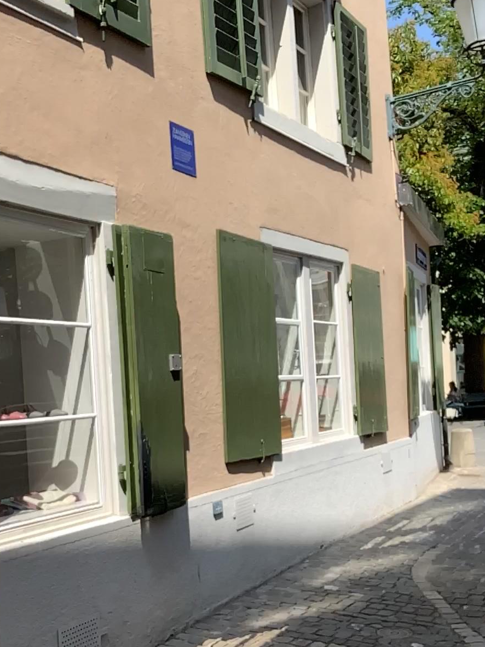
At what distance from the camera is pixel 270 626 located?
475cm

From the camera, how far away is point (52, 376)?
4706 millimetres

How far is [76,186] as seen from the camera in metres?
4.33

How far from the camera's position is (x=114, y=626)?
428 centimetres

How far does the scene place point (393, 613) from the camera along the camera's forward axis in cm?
486

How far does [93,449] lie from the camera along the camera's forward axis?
14.8ft

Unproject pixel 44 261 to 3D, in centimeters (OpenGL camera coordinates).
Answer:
(-105, 33, -467)

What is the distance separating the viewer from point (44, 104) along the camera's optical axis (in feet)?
14.0

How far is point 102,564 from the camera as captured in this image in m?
4.31

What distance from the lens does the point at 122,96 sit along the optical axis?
5030mm
